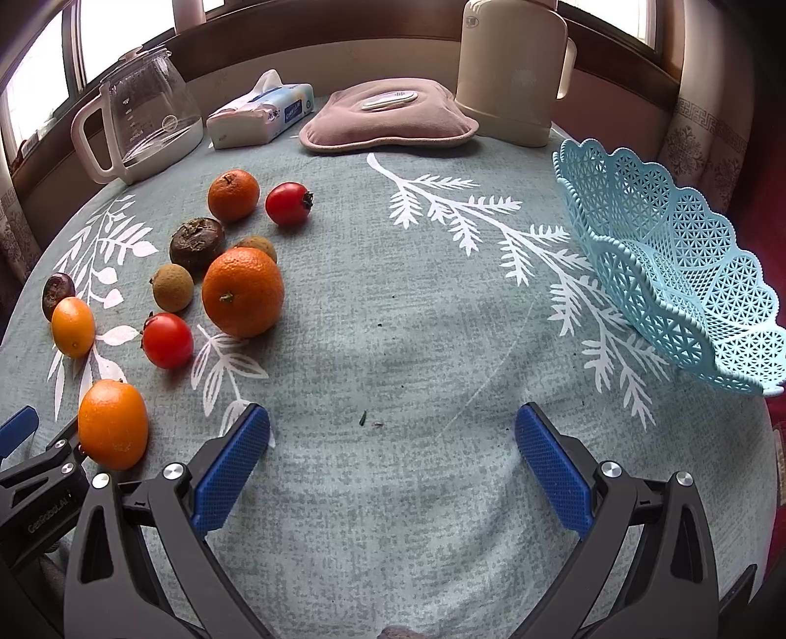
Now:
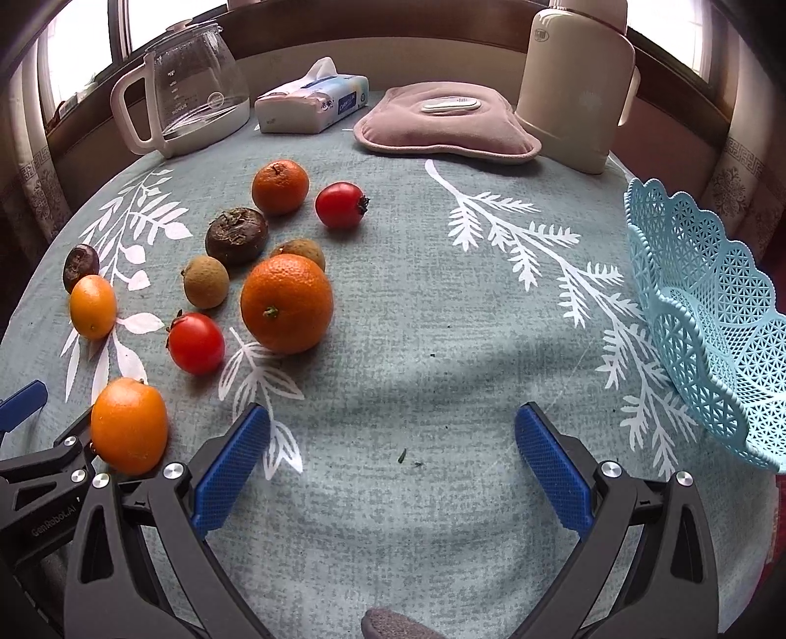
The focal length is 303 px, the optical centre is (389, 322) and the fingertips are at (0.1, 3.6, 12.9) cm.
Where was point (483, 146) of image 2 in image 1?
[420, 134]
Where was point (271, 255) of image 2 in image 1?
[226, 251]
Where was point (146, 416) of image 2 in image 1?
[127, 410]
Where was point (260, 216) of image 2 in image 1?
[217, 223]
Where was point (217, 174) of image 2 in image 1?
[177, 193]
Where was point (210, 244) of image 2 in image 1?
[173, 253]
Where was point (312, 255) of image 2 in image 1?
[262, 248]
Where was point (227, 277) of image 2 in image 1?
[191, 280]
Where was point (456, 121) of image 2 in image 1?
[393, 114]
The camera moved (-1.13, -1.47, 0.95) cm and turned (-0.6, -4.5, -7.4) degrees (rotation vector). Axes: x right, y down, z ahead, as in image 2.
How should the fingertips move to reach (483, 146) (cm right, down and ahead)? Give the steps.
Same point in image 1: (420, 134)
Lens distortion: too large to triangulate
Estimated depth ≈ 21.0 cm
Right of the camera ≈ 7.7 cm
Down from the camera ≈ -14.4 cm
From the fingertips = (right, down, depth) − fingertips = (7.7, -14.4, 21.0) − (0.1, 3.6, 12.9) = (7.6, -18.0, 8.1) cm
Between the fingers? no
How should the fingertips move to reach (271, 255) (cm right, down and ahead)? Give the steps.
Same point in image 1: (226, 251)
Lens distortion: too large to triangulate
Estimated depth ≈ 13.8 cm
Right of the camera ≈ -5.8 cm
Down from the camera ≈ -3.3 cm
From the fingertips = (right, down, depth) − fingertips = (-5.8, -3.3, 13.8) − (0.1, 3.6, 12.9) = (-5.9, -6.9, 0.9) cm
Between the fingers? no
